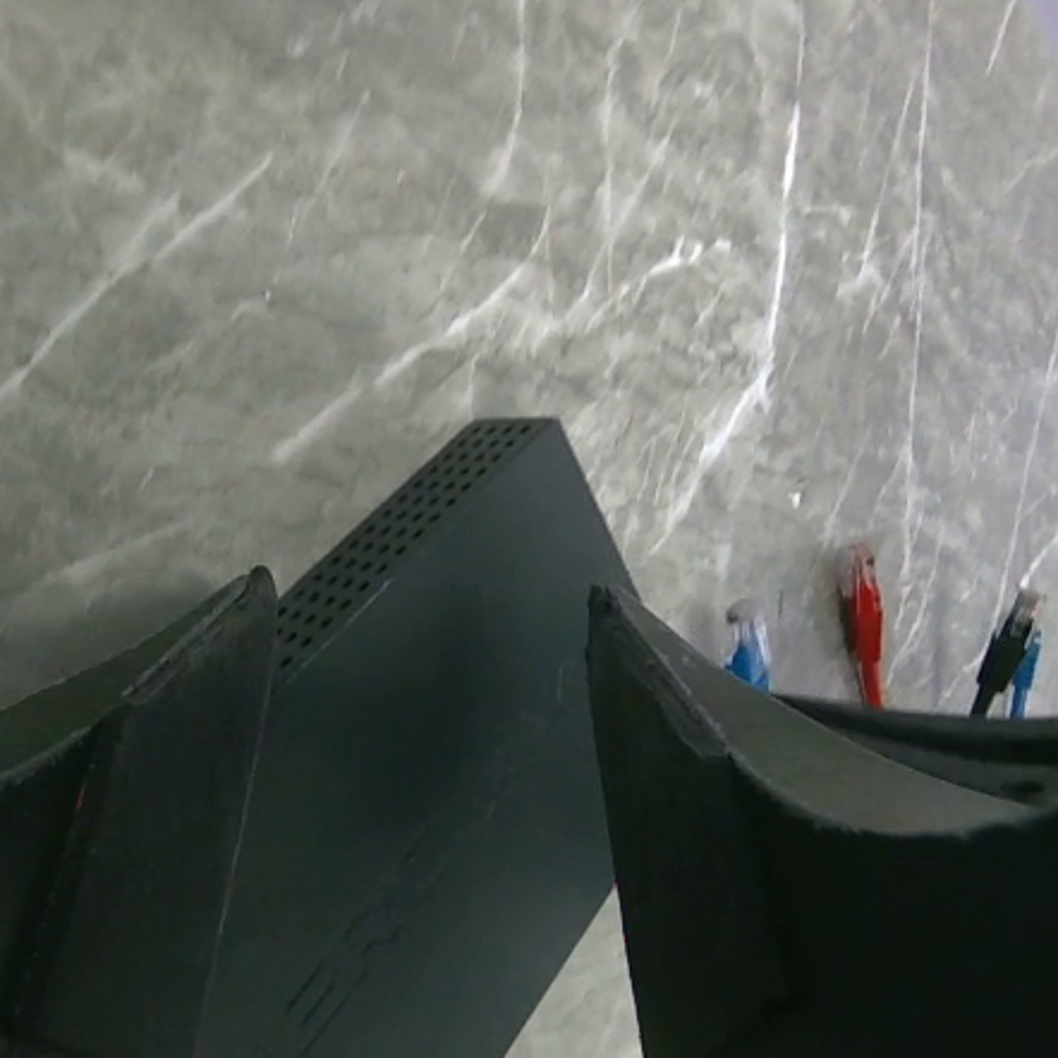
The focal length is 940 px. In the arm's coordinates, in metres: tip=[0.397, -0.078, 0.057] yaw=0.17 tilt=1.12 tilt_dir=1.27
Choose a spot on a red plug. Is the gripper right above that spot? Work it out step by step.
Red plug: pixel (860, 585)
Spot straight below the gripper: (350, 593)
Gap right in the picture: about 0.232 m
Gap up in the picture: about -0.005 m
Picture right, in the arm's axes = (cos(yaw), sin(yaw)) = (cos(0.17), sin(0.17)) = (0.986, 0.169)
Picture up, in the arm's axes = (-sin(yaw), cos(yaw)) = (-0.169, 0.986)
Move = gap right * picture right + gap up * picture up = 0.232 * (0.986, 0.169) + (-0.005) * (-0.169, 0.986) = (0.230, 0.034) m
Target = tip + move = (0.397, -0.078) + (0.230, 0.034) = (0.627, -0.044) m
Distance to move = sqrt(0.230^2 + 0.034^2) = 0.232 m
Lined up (within 0.02 m)? 0.232 >= 0.02, so no
